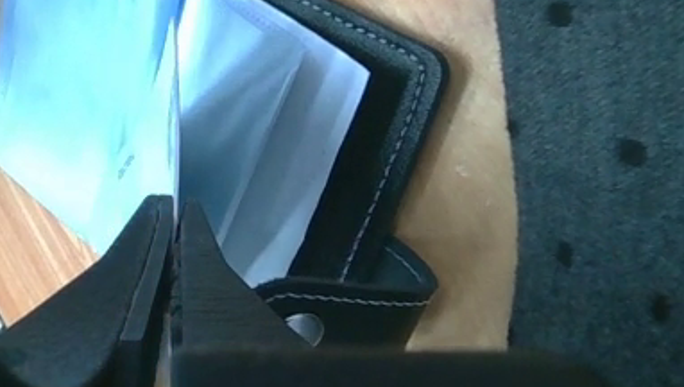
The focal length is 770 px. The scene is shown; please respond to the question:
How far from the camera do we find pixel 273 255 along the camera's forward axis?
0.562ft

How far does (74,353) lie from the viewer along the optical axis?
7.4cm

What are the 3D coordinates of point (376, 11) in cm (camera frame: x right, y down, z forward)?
(0.7, -3.7, 15.8)

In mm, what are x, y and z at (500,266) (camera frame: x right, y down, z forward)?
(29, 13, 154)

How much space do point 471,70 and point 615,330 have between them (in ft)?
0.167

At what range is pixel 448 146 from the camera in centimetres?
15.5

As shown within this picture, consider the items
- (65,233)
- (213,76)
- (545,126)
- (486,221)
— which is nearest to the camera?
(545,126)

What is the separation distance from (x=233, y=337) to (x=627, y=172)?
0.068 metres

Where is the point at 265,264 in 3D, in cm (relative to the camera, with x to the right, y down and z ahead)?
(-1.7, 1.5, 17.2)

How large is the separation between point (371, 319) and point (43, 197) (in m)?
0.132

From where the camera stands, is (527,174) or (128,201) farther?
(128,201)

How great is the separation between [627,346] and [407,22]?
6.9cm

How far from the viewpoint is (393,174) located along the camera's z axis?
0.155m

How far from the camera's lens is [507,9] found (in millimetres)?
124

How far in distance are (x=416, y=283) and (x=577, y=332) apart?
0.034m

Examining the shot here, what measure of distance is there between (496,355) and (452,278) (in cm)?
12.6

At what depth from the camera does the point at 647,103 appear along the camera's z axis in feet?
0.380

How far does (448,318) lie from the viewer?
6.43 inches

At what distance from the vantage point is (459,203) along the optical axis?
156 millimetres

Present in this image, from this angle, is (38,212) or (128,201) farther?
(38,212)

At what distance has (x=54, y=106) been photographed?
218 millimetres

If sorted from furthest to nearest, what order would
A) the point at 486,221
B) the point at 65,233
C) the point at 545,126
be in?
the point at 65,233
the point at 486,221
the point at 545,126

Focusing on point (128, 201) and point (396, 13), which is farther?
point (128, 201)
